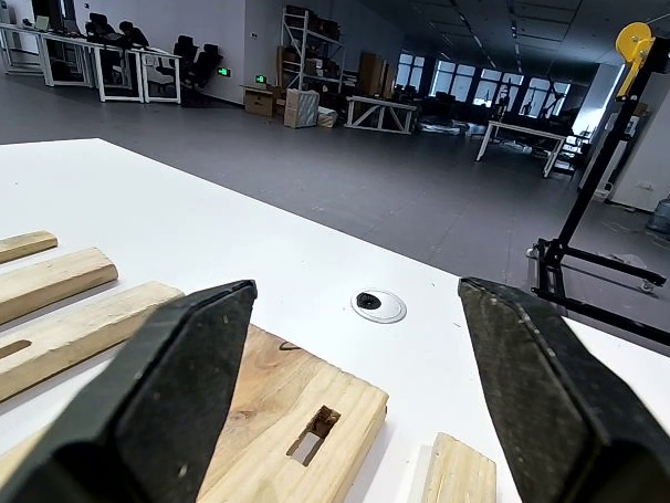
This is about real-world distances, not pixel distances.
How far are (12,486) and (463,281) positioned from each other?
0.10m

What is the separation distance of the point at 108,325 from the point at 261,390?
4.99 inches

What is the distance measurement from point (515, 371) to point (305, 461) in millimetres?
149

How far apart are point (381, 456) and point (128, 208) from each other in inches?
17.72

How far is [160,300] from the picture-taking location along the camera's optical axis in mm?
276

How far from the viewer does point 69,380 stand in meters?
0.22

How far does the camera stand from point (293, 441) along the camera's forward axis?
0.586 ft

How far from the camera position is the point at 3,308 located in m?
0.25

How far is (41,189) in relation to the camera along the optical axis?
484mm

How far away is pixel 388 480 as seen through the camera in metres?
0.19

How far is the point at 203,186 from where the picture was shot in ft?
1.93

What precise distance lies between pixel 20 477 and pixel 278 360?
0.19m

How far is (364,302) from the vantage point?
1.145 ft

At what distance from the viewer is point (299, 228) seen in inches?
19.49

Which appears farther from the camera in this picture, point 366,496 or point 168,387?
point 366,496

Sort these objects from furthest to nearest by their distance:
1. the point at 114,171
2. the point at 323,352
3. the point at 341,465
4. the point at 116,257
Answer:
the point at 114,171
the point at 116,257
the point at 323,352
the point at 341,465

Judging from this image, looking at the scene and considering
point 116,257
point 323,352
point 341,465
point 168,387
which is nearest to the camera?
point 168,387

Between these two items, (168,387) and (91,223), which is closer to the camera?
(168,387)

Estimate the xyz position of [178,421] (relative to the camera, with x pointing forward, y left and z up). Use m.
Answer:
(0.063, 0.029, -0.032)

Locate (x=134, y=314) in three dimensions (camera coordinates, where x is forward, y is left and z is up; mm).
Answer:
(257, 152, -48)

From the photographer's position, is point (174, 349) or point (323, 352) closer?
point (174, 349)

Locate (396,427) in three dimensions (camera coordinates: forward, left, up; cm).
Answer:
(22.3, -4.2, -12.1)

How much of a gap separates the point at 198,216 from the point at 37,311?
236 mm
